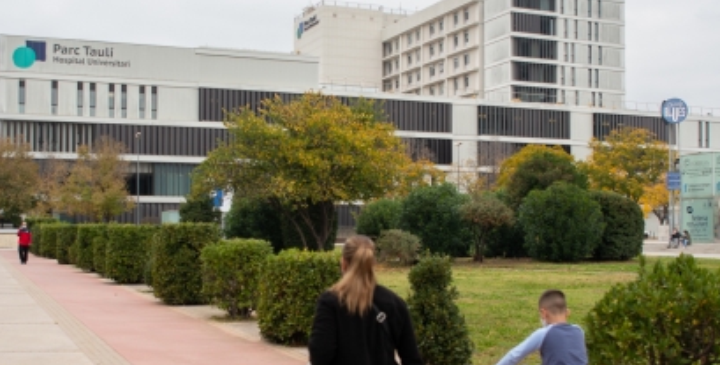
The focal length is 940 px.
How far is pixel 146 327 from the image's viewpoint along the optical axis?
1437 centimetres

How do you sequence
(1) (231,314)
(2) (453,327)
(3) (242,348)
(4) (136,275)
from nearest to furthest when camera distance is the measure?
(2) (453,327) < (3) (242,348) < (1) (231,314) < (4) (136,275)

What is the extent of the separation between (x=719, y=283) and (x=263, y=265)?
8.10 metres

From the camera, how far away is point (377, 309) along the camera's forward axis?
452cm

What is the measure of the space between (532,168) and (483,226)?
641 centimetres

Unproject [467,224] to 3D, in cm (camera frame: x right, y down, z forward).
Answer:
(427, 170, 3745)

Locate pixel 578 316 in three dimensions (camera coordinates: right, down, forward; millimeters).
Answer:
(3744, 2303, 16089)

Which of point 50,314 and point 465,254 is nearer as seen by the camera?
point 50,314

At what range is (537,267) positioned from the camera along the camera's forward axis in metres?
33.8

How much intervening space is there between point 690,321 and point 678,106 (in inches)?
1586

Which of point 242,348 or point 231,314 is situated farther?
point 231,314

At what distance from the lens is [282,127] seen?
40371mm

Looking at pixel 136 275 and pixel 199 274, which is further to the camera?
pixel 136 275

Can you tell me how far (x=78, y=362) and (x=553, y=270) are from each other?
22898 mm

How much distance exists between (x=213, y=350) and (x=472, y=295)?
10.1 metres

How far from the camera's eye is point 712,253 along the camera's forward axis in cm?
4643

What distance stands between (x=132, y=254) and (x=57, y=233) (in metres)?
17.6

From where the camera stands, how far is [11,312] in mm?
16084

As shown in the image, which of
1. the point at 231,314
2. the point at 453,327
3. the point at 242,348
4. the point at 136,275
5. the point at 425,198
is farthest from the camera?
the point at 425,198

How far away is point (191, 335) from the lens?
13368 millimetres

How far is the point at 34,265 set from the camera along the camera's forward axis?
34.8 metres

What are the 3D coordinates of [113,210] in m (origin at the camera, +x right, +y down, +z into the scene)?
(-16.96, 1.95, 63.96)

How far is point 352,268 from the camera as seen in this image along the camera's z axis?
4.50 metres
